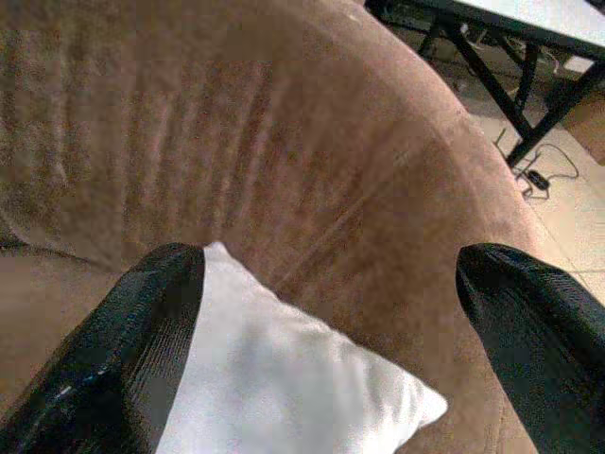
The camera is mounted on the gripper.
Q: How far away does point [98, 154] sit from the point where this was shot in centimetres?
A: roughly 41.0 cm
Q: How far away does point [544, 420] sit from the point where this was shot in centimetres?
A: roughly 7.0 cm
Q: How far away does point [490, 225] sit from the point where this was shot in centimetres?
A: roughly 33.7 cm
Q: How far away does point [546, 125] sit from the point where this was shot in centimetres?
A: roughly 86.2 cm
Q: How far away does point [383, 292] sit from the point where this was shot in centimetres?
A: roughly 35.6 cm
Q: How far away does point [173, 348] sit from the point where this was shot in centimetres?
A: roughly 7.7 cm
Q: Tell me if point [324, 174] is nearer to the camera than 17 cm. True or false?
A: false
